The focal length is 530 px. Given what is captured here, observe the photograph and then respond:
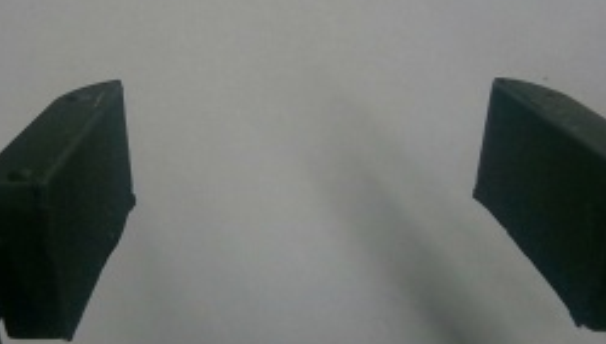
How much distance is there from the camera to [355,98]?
0.171m

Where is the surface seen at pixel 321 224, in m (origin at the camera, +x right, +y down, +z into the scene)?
(0.005, 0.015, 0.158)

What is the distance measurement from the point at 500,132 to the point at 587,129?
0.73 inches

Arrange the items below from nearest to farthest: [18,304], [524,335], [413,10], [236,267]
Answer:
[18,304] < [524,335] < [236,267] < [413,10]

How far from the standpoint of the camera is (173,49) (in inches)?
7.68

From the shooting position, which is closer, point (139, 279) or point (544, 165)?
point (544, 165)

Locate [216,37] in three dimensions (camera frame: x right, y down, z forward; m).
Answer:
(-0.032, -0.050, 0.193)

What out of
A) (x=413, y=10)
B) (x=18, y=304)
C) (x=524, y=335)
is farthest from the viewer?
(x=413, y=10)

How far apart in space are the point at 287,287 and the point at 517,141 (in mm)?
81

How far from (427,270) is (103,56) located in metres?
0.144

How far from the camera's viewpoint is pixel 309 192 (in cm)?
16.3

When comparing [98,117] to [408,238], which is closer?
[98,117]

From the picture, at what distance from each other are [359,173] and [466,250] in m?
0.037

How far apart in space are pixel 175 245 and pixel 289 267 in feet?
0.123

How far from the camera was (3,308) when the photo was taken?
7.4cm

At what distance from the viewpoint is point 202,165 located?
0.174m

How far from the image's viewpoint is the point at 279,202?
0.163 m

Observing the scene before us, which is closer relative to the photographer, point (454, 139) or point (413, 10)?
point (454, 139)

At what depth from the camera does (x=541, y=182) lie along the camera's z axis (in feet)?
0.298

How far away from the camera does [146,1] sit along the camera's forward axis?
0.207 m

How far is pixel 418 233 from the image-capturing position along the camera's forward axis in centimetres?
15.2

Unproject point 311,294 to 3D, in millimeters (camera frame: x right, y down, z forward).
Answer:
(2, 34, 151)

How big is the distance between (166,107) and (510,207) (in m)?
0.125
